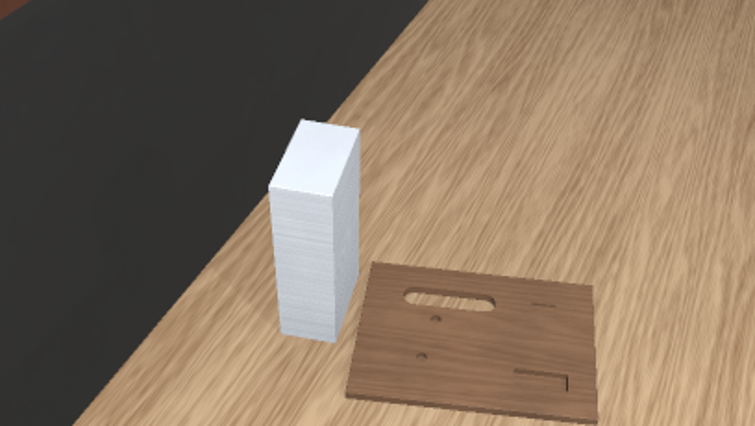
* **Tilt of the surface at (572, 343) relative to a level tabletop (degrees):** 0
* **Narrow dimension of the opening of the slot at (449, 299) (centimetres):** 2.2
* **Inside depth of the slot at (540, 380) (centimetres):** 0.6
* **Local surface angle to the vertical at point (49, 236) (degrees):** 0
